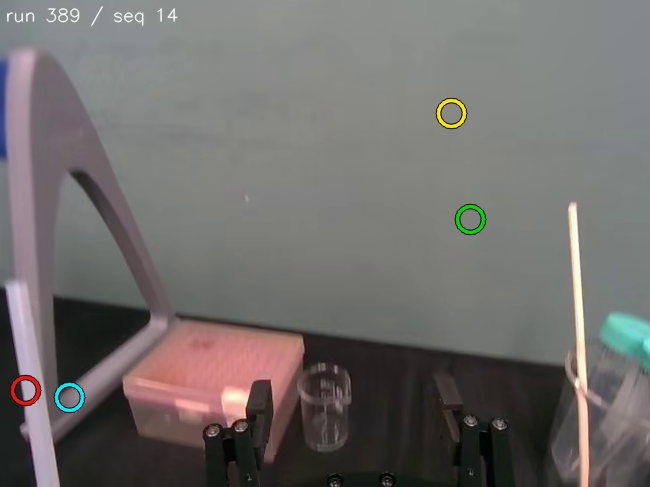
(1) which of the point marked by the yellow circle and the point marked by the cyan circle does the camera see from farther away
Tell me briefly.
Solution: My answer is the point marked by the yellow circle.
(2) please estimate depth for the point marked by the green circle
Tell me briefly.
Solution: 24.5 inches.
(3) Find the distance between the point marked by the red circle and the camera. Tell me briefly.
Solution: 6.2 inches.
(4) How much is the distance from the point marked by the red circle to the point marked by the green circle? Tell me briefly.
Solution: Roughly 23.1 inches in a straight line.
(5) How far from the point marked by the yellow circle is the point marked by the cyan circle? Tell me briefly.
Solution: Best guess: 21.9 inches.
